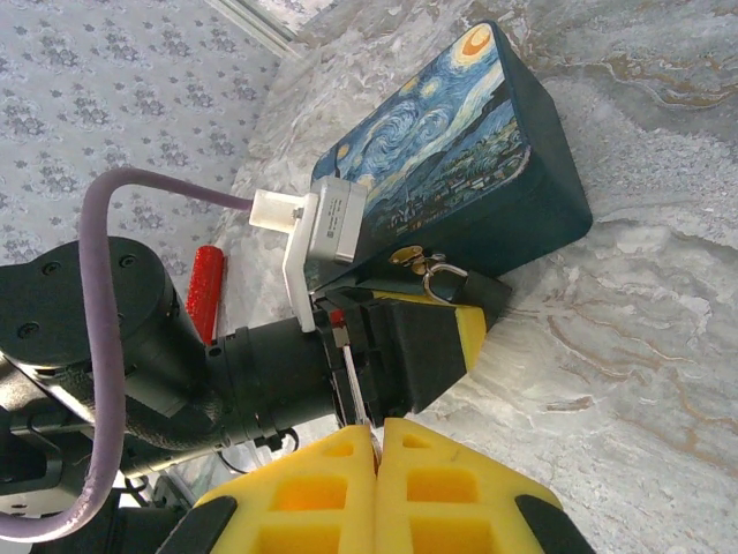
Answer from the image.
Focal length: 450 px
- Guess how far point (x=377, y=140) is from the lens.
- roughly 306 mm
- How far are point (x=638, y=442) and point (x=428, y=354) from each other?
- roughly 101 mm
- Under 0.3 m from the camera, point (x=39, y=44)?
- no
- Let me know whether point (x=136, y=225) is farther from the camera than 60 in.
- no
